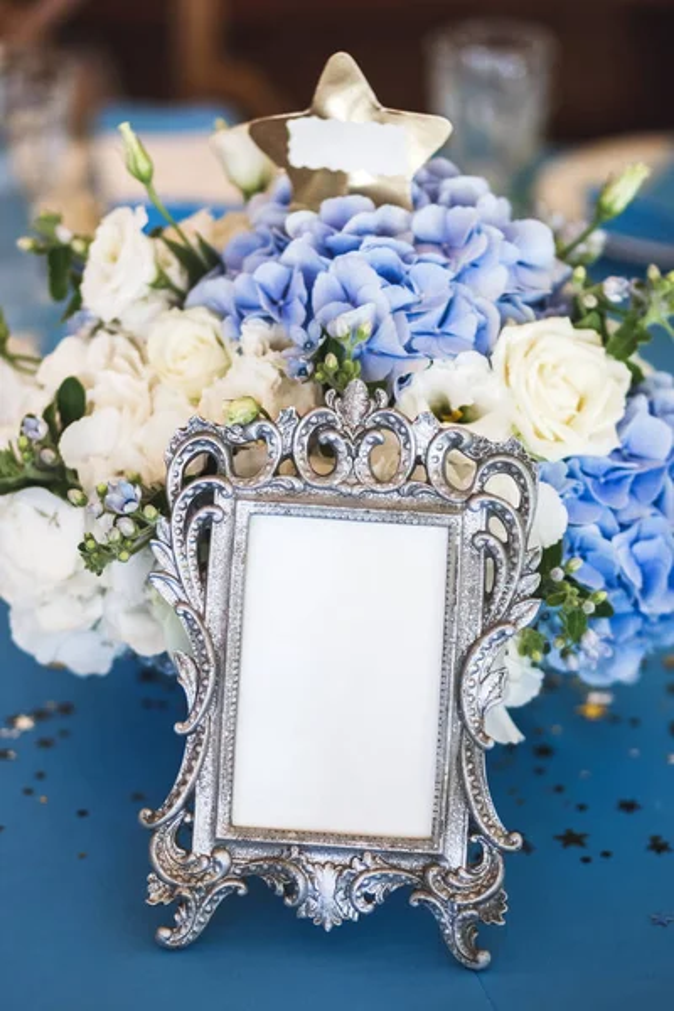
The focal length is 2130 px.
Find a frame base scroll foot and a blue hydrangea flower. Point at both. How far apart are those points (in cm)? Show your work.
Frame base scroll foot: pixel (189, 909), depth ≈ 72.9 cm
Blue hydrangea flower: pixel (390, 272), depth ≈ 77.5 cm
Offset across the image ≈ 23.3 cm
Depth offset = 77.5 - 72.9 = 4.6 cm
Straight-line distance = √(offset across the image² + depth offset²) = √(23.3² + 4.6²) = 23.7 cm
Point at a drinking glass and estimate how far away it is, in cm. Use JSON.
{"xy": [492, 95], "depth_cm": 143.2}
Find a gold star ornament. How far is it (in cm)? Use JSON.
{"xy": [349, 142], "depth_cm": 81.6}
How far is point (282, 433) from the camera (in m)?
0.73
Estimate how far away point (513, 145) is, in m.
1.45
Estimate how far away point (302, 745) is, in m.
0.73
